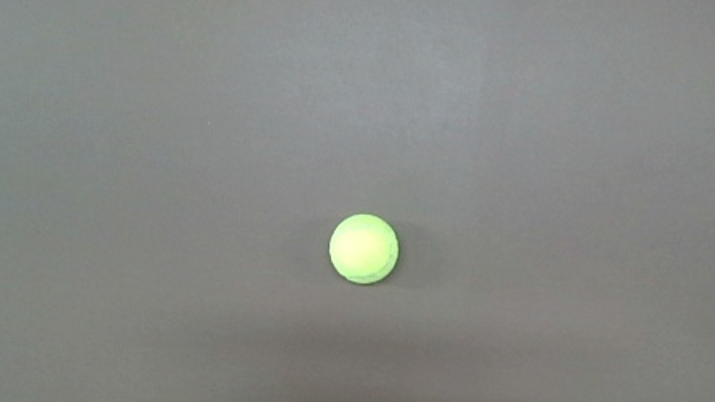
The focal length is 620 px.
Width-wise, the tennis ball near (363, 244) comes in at 6.3 cm.
